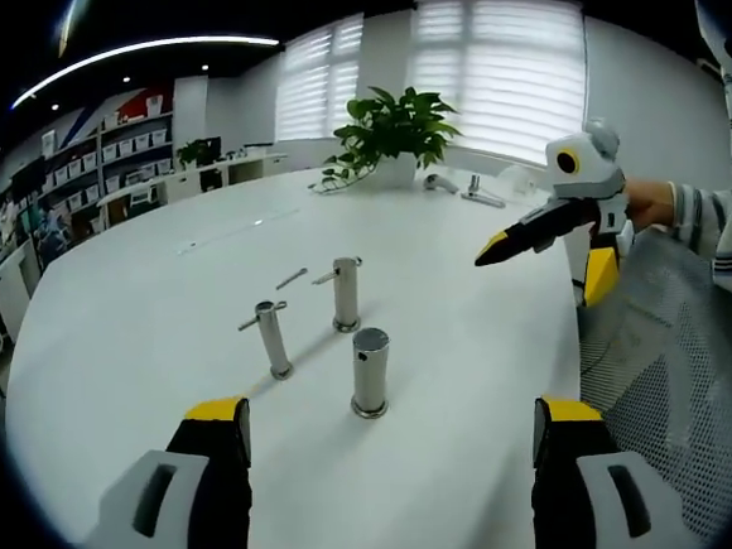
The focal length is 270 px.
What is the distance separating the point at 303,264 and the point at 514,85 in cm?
250.2

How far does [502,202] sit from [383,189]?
40.4 cm

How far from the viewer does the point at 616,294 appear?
21.9 centimetres

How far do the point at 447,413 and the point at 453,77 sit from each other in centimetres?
277.0

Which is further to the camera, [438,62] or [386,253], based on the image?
[438,62]

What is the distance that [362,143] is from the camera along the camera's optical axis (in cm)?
80.8

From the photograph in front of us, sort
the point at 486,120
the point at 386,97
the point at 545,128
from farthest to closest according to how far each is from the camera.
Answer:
the point at 486,120, the point at 545,128, the point at 386,97

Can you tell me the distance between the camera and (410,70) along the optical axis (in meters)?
2.159

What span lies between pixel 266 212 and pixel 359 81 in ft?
9.529

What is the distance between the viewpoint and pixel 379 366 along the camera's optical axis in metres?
0.140

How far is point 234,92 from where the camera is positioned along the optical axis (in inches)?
162.97

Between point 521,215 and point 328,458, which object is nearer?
point 328,458

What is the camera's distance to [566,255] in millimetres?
447

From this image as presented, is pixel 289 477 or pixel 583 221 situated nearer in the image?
pixel 289 477

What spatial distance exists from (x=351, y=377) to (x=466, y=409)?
0.295 ft

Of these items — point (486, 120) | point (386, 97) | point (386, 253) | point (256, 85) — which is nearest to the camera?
point (386, 253)

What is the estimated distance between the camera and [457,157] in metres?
2.219

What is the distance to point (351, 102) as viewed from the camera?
0.798 m

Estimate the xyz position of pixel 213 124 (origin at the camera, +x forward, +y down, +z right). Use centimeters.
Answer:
(414.4, -302.4, -311.5)

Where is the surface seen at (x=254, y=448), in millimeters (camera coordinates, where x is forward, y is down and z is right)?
(135, 110, -75)

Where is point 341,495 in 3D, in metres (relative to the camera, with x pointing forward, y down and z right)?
(0.113, 0.124, -0.017)

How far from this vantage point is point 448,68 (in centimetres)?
193.4

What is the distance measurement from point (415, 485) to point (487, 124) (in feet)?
8.465
